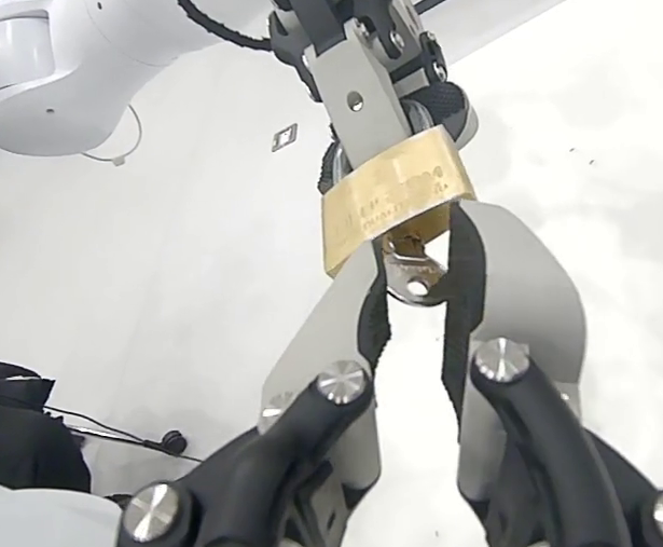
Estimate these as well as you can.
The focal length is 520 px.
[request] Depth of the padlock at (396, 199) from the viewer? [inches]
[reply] around 5.5 in
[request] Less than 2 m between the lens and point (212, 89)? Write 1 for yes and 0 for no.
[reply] 0
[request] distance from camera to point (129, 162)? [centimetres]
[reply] around 318.9 cm
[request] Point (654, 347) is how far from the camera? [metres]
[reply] around 0.273 m
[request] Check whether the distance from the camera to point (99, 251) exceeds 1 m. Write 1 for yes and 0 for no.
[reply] 1
